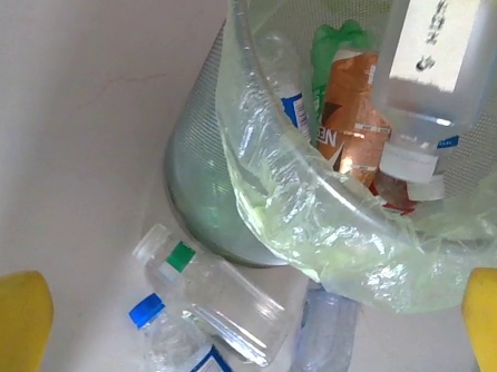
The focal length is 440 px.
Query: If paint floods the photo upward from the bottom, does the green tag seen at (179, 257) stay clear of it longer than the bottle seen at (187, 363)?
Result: yes
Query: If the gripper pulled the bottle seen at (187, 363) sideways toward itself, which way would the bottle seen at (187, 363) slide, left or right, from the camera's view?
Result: right
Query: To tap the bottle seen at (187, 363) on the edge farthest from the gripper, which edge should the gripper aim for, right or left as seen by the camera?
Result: left
